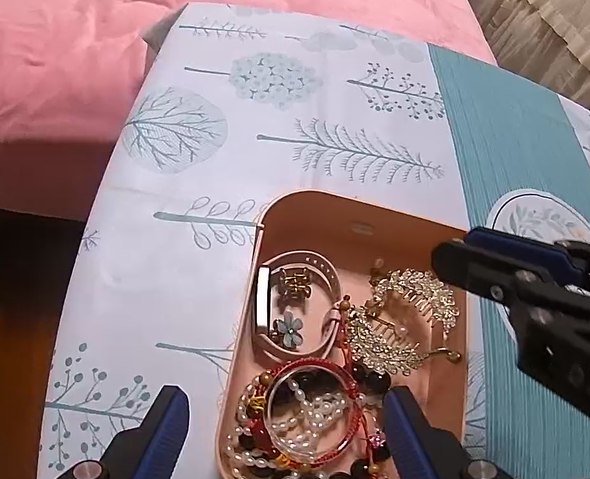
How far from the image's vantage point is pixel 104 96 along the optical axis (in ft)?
1.71

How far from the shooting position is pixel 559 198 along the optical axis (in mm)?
364

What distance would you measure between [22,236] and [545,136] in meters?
1.14

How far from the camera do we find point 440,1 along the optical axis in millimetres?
851

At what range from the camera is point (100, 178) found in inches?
23.46

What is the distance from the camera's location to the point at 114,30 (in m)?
0.59

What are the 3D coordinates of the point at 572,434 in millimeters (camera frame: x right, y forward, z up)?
(229, 236, -150)

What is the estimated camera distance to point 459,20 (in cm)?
81.1

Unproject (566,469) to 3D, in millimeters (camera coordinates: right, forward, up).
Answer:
(218, 220, -173)

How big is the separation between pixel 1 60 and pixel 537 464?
3.014 feet

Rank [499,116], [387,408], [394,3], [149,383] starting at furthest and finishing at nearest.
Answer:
1. [394,3]
2. [499,116]
3. [149,383]
4. [387,408]

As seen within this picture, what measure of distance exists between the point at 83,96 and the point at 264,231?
0.47 metres

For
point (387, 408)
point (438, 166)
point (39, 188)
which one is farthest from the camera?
point (39, 188)

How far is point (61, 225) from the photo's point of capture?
921 millimetres

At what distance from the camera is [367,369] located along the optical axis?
221 mm

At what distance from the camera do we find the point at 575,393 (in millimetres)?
77

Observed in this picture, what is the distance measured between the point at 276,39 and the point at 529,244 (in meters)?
0.35

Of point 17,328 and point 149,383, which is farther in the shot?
point 17,328

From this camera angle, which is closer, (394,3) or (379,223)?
(379,223)

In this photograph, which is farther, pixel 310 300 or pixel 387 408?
pixel 310 300

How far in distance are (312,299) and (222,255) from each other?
0.216 feet

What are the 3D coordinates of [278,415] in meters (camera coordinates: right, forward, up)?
(-0.009, 0.212, -0.100)

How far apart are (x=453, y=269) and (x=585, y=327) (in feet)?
0.24
